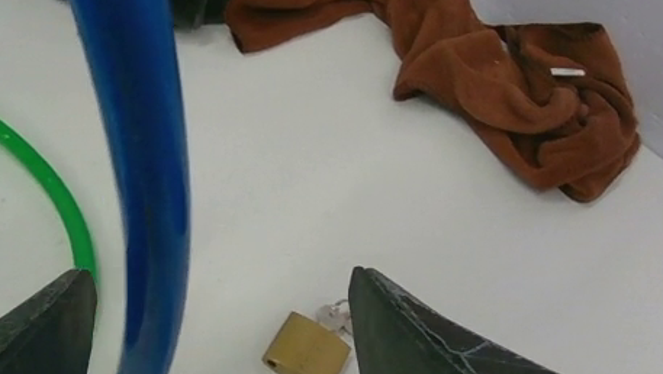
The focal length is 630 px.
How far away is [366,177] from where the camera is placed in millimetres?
425

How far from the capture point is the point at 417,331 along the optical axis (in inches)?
4.13

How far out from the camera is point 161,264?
100mm

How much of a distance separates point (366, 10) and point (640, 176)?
24.7cm

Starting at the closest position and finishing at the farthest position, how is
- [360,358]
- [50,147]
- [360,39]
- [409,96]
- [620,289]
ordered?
[360,358] → [50,147] → [620,289] → [409,96] → [360,39]

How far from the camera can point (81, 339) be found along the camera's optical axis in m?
0.126

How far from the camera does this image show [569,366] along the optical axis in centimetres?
37.8

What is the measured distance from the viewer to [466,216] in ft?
1.408

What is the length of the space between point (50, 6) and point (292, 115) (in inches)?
7.78

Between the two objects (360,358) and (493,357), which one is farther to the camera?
(360,358)

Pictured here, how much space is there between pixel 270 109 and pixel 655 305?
0.277 meters

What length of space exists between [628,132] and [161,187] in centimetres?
46.9

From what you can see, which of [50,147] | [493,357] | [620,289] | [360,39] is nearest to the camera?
[493,357]

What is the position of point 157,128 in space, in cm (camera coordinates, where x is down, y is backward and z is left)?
(-0.8, -8.2, 2.3)

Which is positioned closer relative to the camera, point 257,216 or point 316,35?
point 257,216

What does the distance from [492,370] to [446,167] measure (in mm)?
369

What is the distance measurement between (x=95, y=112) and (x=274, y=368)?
20.2 cm

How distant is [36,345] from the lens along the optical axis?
9.6 cm

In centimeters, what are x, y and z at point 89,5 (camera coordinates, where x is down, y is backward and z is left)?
(-2.1, -6.9, 2.8)

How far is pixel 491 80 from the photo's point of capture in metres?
0.483

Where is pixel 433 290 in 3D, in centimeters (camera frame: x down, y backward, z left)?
(6.1, -38.2, -5.8)

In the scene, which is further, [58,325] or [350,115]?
[350,115]

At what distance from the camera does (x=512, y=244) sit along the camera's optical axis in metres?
0.426
